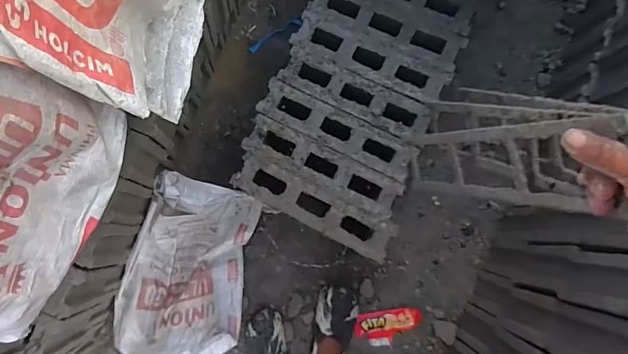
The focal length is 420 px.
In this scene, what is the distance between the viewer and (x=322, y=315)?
1.198 m

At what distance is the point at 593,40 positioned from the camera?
120.6cm

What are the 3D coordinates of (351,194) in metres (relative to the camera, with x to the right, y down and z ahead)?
(0.083, 0.039, 1.053)

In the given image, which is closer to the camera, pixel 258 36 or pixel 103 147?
pixel 103 147

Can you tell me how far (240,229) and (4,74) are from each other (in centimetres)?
87.3

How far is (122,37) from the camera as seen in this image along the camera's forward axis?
0.507 metres

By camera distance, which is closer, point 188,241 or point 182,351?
point 182,351

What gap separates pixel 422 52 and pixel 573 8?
569 millimetres

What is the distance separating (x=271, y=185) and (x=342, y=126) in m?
0.231

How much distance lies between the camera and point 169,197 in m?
1.078

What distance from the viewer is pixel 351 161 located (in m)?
1.051

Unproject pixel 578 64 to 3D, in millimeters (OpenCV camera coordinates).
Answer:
(695, -308, 1228)

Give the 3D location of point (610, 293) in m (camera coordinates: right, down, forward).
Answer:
(0.460, 0.181, 0.760)

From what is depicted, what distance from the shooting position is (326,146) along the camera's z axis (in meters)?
1.052

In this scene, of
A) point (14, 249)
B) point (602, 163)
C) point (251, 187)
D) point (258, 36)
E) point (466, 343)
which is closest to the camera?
point (602, 163)

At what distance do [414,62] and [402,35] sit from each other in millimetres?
78

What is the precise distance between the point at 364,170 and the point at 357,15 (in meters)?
0.403

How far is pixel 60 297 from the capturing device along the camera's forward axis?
0.775 metres

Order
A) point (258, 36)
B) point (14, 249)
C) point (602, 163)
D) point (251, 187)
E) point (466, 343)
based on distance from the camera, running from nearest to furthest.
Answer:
1. point (602, 163)
2. point (14, 249)
3. point (251, 187)
4. point (466, 343)
5. point (258, 36)

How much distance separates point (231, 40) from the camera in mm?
1289

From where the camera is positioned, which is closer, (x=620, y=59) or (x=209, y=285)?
(x=620, y=59)

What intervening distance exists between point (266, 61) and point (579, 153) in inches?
42.65

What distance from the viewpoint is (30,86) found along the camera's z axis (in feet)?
1.294
